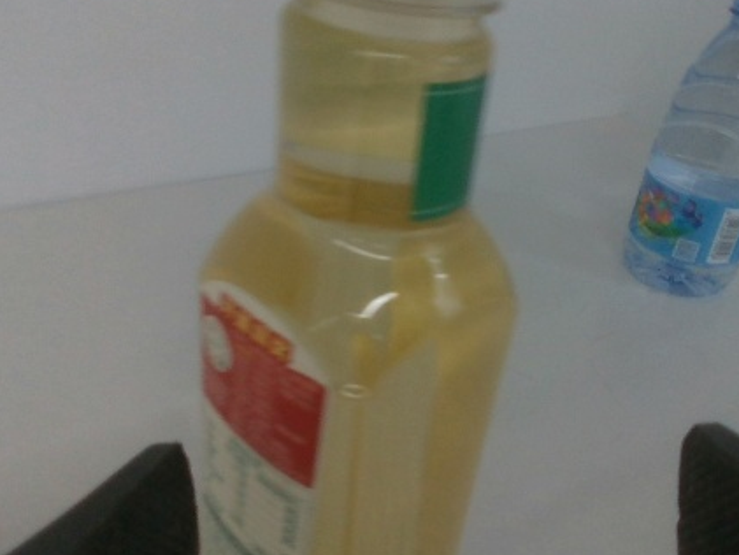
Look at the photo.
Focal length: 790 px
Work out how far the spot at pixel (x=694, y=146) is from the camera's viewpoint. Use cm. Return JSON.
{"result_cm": 39.4}
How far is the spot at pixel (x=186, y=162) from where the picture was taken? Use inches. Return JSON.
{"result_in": 19.3}
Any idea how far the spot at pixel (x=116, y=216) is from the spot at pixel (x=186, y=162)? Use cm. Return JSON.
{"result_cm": 5.2}
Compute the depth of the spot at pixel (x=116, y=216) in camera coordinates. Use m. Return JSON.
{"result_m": 0.482}
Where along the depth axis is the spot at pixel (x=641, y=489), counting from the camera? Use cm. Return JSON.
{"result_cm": 32.2}
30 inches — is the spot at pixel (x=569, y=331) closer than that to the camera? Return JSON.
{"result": true}
